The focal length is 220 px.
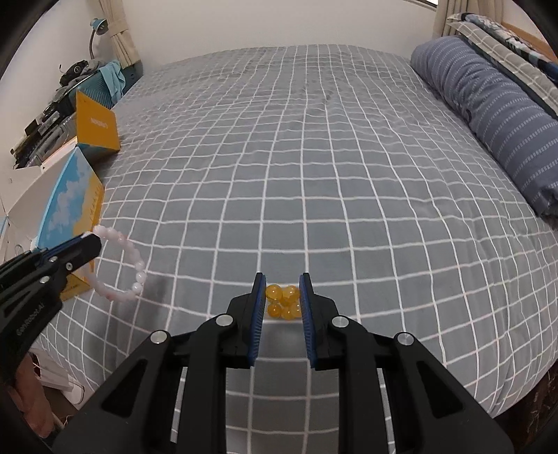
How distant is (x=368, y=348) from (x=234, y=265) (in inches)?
7.06

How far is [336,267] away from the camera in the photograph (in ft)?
0.704

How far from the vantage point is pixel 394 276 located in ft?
0.670

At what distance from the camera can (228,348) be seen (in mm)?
66

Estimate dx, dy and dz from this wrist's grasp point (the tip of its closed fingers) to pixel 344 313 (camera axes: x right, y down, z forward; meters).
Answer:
(0.057, 0.045, 0.060)

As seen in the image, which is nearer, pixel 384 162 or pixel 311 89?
pixel 384 162

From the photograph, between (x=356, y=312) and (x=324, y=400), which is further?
(x=356, y=312)

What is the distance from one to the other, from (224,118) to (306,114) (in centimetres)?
18.6

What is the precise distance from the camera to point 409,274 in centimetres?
20.4

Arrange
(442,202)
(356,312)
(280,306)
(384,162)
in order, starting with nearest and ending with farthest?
(280,306)
(356,312)
(442,202)
(384,162)

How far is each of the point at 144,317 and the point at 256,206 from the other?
192 millimetres

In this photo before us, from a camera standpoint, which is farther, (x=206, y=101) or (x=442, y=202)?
(x=206, y=101)

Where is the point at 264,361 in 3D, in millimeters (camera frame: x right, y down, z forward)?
(-18, 119, 165)

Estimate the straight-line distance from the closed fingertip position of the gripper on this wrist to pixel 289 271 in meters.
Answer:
0.086

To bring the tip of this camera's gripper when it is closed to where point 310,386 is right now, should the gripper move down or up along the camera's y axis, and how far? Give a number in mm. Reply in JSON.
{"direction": "down", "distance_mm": 100}

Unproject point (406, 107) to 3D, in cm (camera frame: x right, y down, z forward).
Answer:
(35.3, -34.7, 47.4)

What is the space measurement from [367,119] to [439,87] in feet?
1.602

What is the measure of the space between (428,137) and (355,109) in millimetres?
187

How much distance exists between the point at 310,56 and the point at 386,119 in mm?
558

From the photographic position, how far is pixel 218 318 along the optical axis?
7.8 cm

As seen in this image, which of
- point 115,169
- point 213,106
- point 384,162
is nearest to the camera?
point 384,162

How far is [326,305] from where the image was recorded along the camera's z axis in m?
0.092

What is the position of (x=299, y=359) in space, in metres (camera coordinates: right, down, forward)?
(0.013, 0.117, 0.164)

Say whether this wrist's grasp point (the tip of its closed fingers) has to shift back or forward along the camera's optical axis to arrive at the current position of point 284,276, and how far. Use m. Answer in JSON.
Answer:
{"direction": "forward", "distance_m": 0.084}

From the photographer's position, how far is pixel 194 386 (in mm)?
45

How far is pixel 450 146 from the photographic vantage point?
0.351 m

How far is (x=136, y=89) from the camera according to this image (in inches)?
29.00
